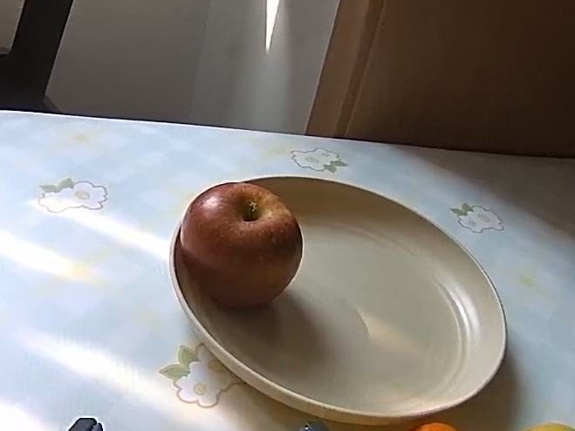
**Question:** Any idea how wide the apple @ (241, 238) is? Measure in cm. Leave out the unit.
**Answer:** 6.6

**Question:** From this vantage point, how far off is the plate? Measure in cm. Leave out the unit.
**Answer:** 36.6

